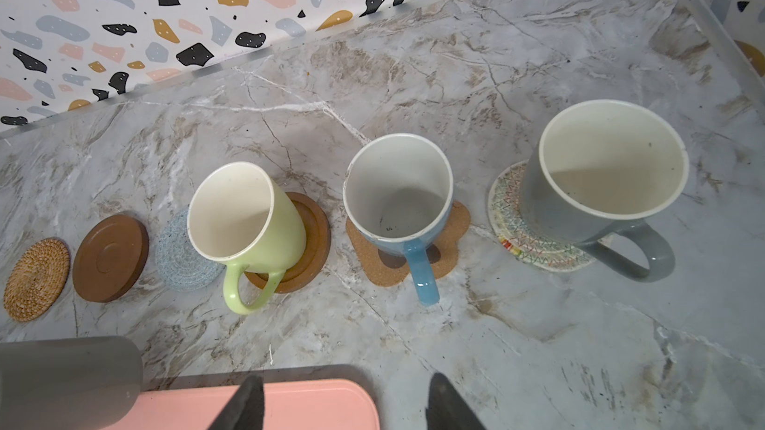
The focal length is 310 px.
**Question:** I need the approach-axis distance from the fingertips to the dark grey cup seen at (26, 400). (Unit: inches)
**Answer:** 3.1 inches

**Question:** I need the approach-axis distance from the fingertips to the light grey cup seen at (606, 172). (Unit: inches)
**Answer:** 6.8 inches

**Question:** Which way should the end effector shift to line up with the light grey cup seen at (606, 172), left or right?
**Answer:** right

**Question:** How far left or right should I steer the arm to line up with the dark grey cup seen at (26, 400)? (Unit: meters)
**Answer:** left by 0.216 meters

